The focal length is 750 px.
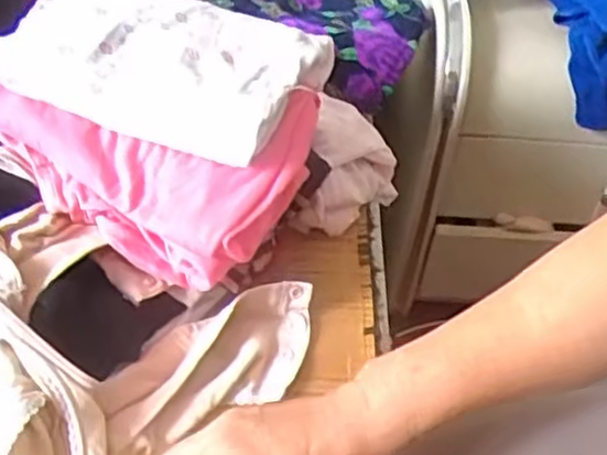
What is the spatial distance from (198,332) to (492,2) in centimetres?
54.5

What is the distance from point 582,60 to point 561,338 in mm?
538

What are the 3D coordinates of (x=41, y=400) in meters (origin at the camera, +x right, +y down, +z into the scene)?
(-0.171, 0.113, 0.488)

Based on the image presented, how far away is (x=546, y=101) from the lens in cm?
85.8

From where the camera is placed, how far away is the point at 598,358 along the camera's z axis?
0.381m

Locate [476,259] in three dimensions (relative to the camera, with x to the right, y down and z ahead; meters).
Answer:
(0.231, 0.043, 1.006)

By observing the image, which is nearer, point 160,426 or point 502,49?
point 160,426

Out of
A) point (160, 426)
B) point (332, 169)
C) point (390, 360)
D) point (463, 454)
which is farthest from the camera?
point (332, 169)

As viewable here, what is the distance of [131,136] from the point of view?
579 mm

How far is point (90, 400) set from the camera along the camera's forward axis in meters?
0.501

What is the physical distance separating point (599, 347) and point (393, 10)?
1.859 feet

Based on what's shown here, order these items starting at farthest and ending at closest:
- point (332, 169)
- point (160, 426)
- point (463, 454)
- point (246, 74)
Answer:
1. point (332, 169)
2. point (246, 74)
3. point (160, 426)
4. point (463, 454)

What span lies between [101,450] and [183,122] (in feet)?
0.798

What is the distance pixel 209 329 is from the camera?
58.3 cm

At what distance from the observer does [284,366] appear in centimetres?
57.8

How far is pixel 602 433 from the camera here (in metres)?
0.440

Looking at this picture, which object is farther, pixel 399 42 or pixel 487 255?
pixel 487 255

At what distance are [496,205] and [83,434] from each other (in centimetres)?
62.1

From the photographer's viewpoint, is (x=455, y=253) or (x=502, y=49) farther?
(x=455, y=253)

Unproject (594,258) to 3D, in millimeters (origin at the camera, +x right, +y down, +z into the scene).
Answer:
(148, 16, 382)

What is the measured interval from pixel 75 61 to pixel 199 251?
0.580ft

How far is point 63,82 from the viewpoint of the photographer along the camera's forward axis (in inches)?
22.78

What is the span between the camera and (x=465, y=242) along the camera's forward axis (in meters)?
0.987
